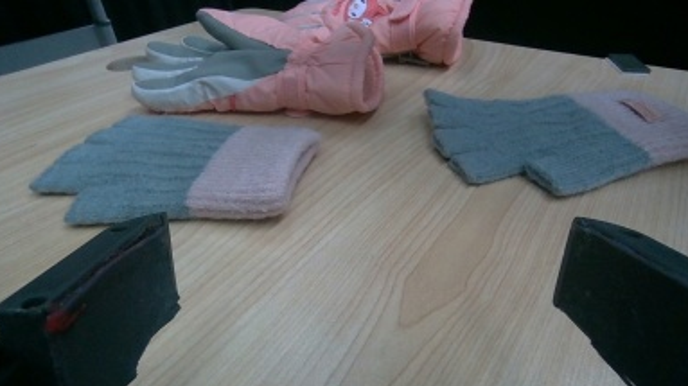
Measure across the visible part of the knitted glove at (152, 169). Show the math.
Real size ≈ 15.7 cm
Edges: (43, 173), (305, 164)
Size in the image = √((305 − 43)² + (173 − 164)²) = 262 px
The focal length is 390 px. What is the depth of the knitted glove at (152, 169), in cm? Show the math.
Distance = focal length × real size ÷ size in the image = 390 × 15.7 ÷ 262 = 23.4 cm
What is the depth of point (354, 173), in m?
0.232
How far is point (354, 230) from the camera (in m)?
0.192
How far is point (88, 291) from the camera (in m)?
0.064
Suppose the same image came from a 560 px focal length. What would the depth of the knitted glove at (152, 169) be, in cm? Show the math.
Distance = focal length × real size ÷ size in the image = 560 × 15.7 ÷ 262 = 33.6 cm
